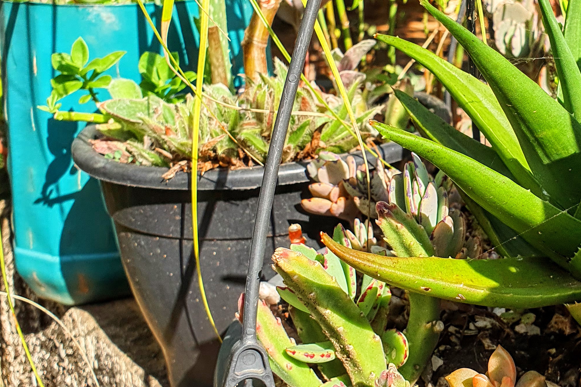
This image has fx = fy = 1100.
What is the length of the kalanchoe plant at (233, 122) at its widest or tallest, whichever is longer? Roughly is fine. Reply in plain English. Around 19 cm long.
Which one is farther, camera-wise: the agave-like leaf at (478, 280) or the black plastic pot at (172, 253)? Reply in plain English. The black plastic pot, by depth.
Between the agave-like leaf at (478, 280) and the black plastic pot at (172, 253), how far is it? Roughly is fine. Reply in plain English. Around 28 cm.
